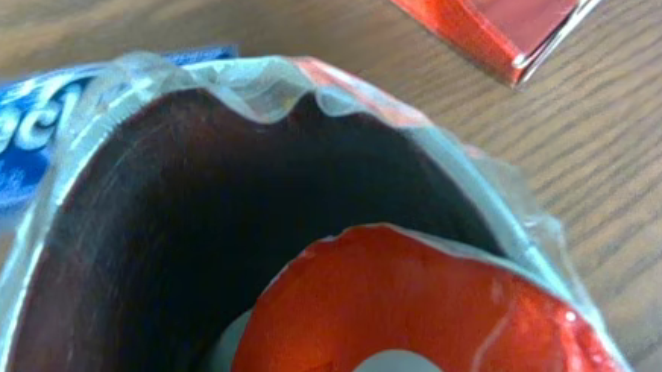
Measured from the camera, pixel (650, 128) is 17.4 centimetres away.
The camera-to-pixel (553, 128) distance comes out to 17.0 centimetres.
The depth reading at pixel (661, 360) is 14.5 centimetres.
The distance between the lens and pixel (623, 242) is 15.7 centimetres.
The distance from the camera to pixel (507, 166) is 16.2 centimetres.
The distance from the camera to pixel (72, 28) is 16.2 centimetres.
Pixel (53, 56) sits 15.8 centimetres from the camera.
